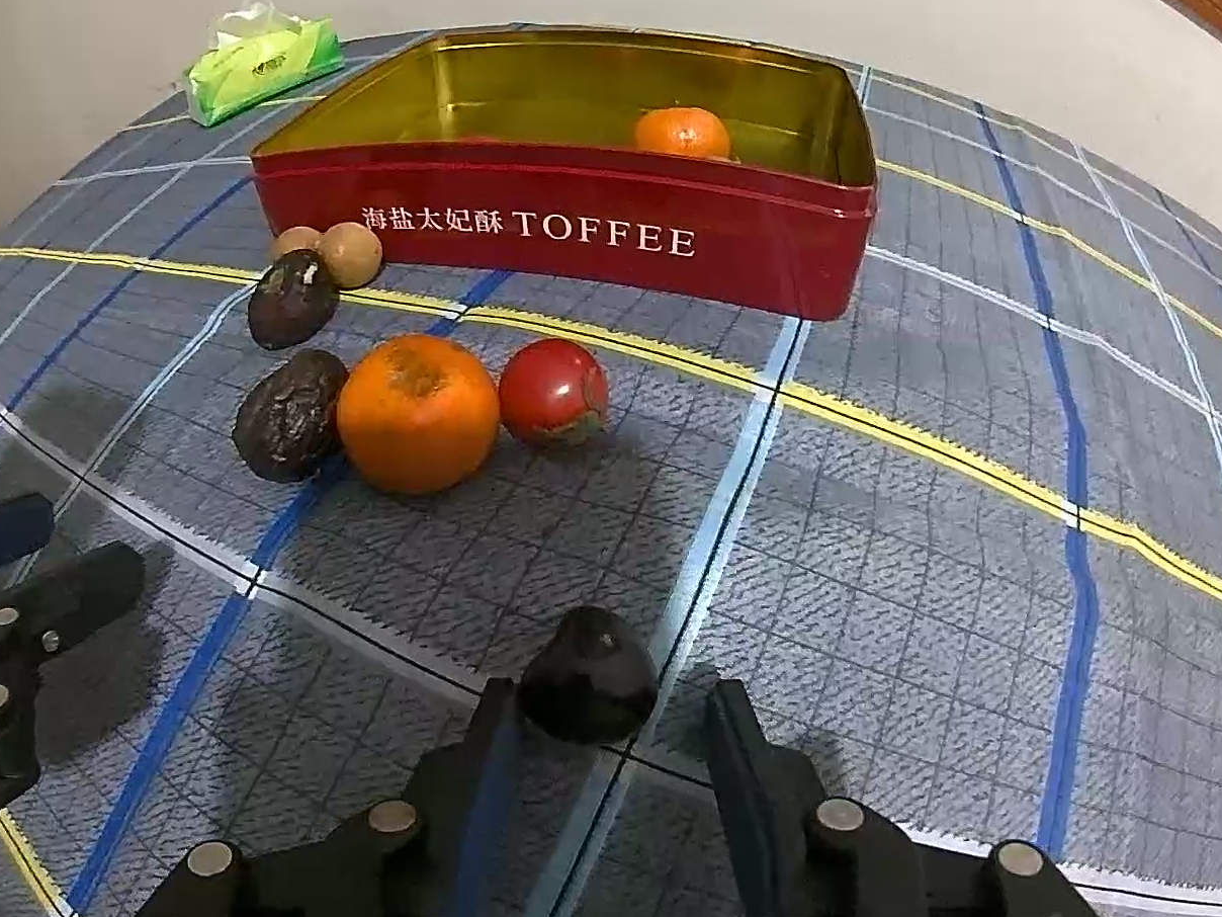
(1) For grasp planning, which is the physically smaller object: the orange at (416, 410) or the tomato at (551, 388)?
Solution: the tomato
(2) Across the image, toward the tomato at (551, 388), which way does the green tissue pack at (253, 63) need to go? Left or right?
Solution: right
(3) Left or right: which way does the dark round fruit at (287, 415) travel to reach the tomato at (551, 388) in this shot?
Solution: right
(4) hey, quick one: if someone slid the green tissue pack at (253, 63) over to the orange at (416, 410), would it be getting closer to the camera or farther from it?
Solution: closer
(5) Assuming the green tissue pack at (253, 63) stays put, should the dark round fruit at (287, 415) be carried down or up in the picture to reach it?
Solution: up
(6) The tomato at (551, 388) is fixed in place. Closer to the camera or farther from it: which way does the green tissue pack at (253, 63) have to go to reach it?
Solution: closer
